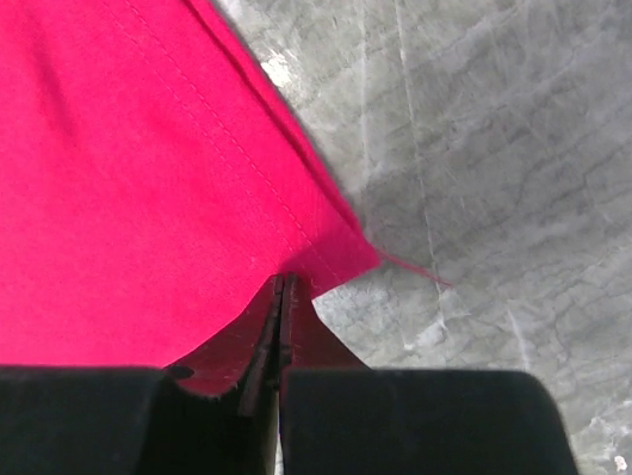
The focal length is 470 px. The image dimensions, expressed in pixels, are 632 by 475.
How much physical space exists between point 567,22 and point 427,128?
1.59 inches

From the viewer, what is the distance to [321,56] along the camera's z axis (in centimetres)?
12.5

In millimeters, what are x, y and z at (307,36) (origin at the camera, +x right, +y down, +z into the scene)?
(-2, -53, 123)

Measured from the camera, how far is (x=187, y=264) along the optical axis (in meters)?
0.156

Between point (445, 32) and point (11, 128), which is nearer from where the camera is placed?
point (445, 32)

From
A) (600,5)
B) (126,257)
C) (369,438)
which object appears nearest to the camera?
(369,438)

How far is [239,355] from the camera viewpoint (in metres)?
0.085

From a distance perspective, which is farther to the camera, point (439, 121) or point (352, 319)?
point (352, 319)

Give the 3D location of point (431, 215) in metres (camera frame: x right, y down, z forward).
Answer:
(0.034, -0.007, 0.139)

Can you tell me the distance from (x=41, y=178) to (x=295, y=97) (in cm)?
9.0

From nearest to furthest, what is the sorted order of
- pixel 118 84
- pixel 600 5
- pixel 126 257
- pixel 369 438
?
pixel 369 438 → pixel 600 5 → pixel 118 84 → pixel 126 257

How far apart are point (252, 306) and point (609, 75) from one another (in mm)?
105

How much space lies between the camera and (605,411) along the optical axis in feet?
0.520

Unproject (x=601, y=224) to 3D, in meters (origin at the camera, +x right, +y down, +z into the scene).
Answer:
(0.080, -0.004, 0.132)

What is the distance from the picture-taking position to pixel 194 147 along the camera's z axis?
13.9cm

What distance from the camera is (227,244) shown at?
0.493 ft

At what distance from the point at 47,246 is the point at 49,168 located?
0.030 meters

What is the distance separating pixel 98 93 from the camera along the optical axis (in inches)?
5.38

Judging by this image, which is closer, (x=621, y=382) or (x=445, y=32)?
(x=445, y=32)

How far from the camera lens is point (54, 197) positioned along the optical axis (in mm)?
153

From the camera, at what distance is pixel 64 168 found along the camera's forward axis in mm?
148

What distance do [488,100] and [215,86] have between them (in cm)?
7.4

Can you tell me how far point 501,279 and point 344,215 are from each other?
5.2 centimetres
